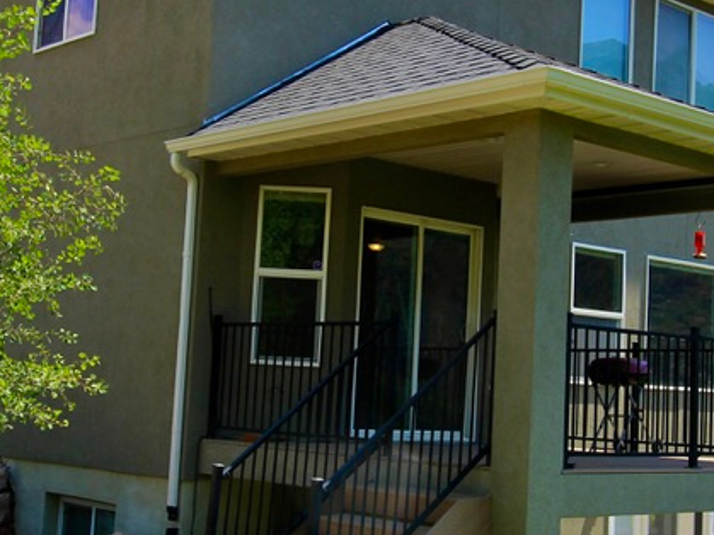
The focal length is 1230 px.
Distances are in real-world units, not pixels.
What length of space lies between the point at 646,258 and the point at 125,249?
6.42m

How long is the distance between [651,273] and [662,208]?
319 cm

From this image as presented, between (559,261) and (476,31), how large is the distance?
5750mm

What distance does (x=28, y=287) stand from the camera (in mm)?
9288

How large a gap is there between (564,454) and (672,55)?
868cm

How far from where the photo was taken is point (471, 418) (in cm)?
1222

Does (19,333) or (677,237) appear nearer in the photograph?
(19,333)

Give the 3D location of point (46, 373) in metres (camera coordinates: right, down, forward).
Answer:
(-2.28, 0.79, 9.19)

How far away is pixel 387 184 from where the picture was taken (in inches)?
441

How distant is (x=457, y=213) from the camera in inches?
469

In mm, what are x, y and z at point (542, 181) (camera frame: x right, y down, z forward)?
(1214, -561, 7994)

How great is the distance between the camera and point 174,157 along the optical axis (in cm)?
1057

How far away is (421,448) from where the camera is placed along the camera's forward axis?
9311 millimetres

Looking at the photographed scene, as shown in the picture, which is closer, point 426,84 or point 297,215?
point 426,84

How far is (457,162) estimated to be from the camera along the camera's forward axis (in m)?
11.1

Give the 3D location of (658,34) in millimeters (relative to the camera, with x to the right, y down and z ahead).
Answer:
(3783, -2913, 15323)

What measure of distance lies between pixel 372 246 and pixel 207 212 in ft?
5.13

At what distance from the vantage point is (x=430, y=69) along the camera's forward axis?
9234 millimetres

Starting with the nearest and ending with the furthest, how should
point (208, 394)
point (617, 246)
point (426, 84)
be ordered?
point (426, 84) → point (208, 394) → point (617, 246)

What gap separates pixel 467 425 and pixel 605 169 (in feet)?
9.50

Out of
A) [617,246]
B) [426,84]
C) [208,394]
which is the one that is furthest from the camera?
[617,246]

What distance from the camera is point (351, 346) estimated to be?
418 inches
